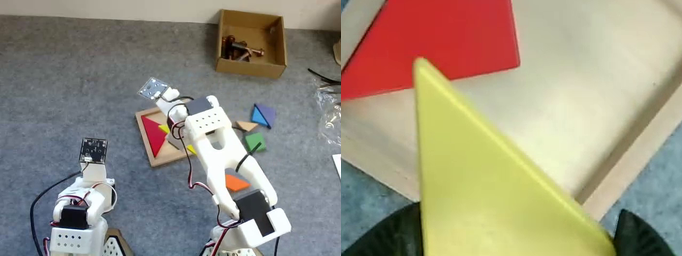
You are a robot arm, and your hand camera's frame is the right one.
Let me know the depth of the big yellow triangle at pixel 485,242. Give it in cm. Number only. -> 11.2
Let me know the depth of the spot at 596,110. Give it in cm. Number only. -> 16.8
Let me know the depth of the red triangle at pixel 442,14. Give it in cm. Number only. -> 14.3
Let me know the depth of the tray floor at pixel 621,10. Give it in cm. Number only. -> 16.0
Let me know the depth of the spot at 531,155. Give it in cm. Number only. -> 16.8
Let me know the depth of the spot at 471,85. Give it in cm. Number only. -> 15.9
